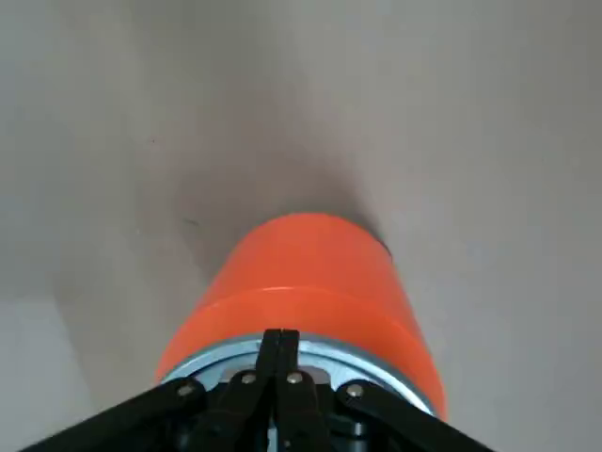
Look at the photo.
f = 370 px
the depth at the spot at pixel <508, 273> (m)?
Its depth is about 0.346 m.
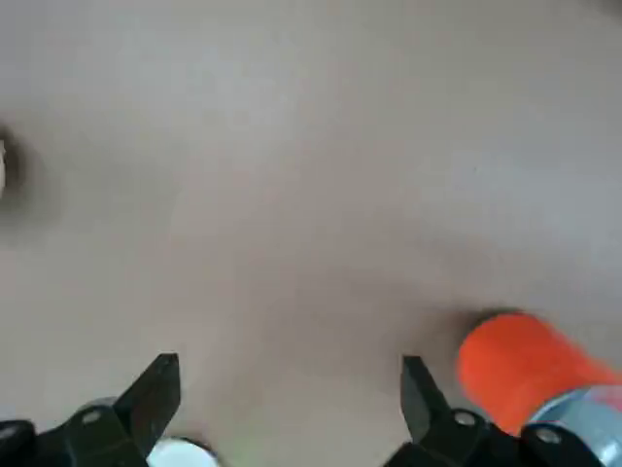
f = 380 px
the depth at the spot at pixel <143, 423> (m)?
Its depth is about 0.112 m.
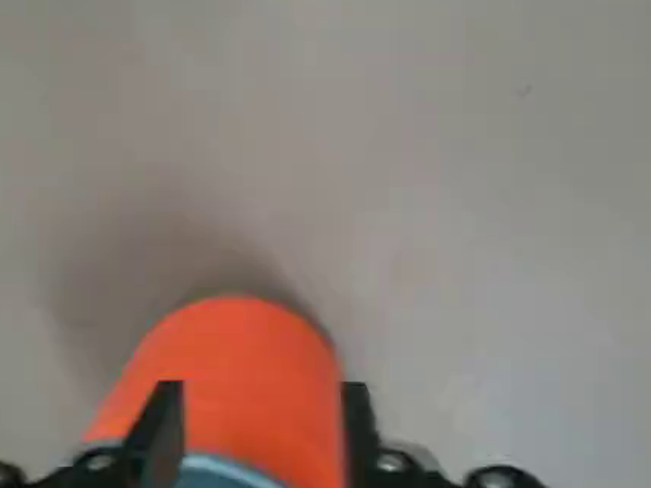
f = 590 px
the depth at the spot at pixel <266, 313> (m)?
Its depth is about 0.441 m.
